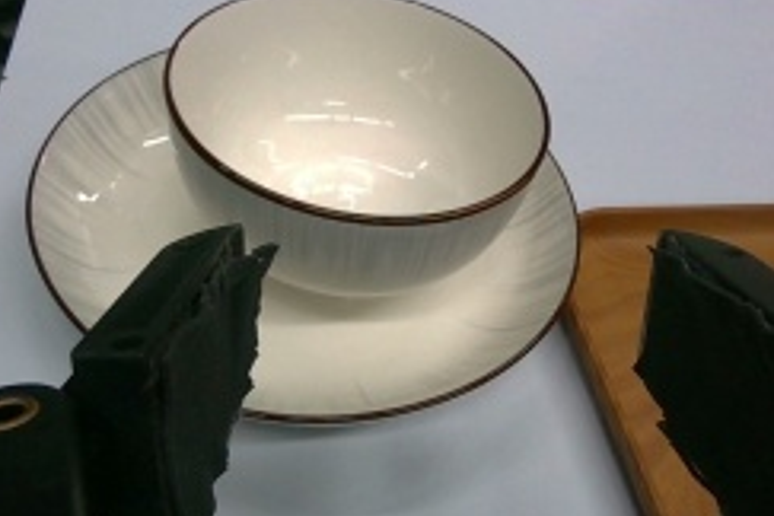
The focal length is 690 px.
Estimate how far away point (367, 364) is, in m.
0.216
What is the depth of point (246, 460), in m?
0.198
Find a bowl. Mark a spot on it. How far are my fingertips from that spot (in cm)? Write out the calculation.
Where the fingertips would meet: at (444, 301), depth ≈ 11.4 cm
Bowl: at (348, 97), depth ≈ 25.0 cm
Forward = object depth - fingertip depth = 25.0 - 11.4 = 13.6 cm
Right of the fingertips ≈ -2.3 cm
Down from the fingertips ≈ -6.5 cm
Total distance = √(forward² + right² + down²) = √(13.6² + (-2.3)² + (-6.5)²) = 15.2 cm
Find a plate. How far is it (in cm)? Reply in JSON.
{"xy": [364, 358], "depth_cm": 21.7}
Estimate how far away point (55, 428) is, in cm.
6.5
